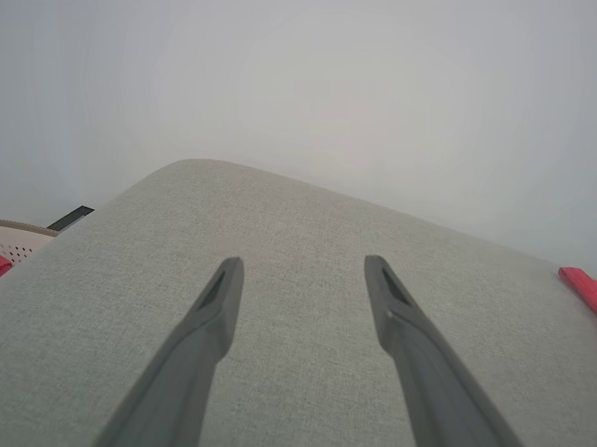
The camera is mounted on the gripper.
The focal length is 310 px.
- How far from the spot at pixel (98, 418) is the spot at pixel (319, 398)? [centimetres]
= 14.6
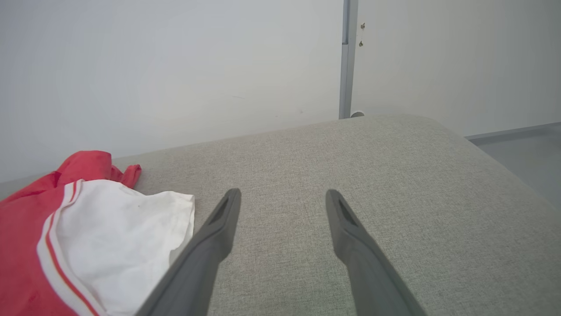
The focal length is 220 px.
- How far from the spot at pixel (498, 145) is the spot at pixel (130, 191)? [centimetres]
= 123.4
